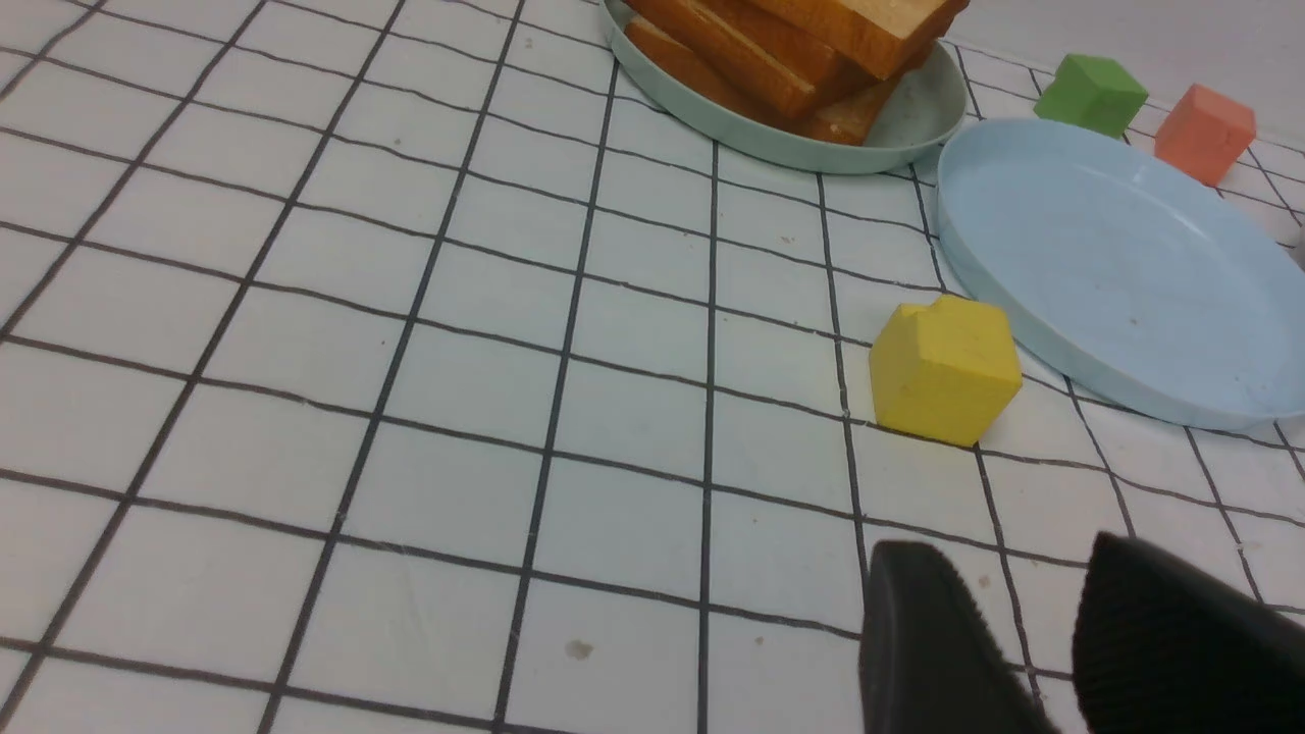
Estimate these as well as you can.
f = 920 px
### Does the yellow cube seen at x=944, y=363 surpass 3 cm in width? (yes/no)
yes

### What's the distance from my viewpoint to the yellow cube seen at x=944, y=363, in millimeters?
~283 mm

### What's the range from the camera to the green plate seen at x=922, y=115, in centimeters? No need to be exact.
~45 cm

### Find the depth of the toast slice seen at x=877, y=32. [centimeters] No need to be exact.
~35 cm

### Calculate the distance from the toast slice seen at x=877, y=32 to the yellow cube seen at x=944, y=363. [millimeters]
~142 mm

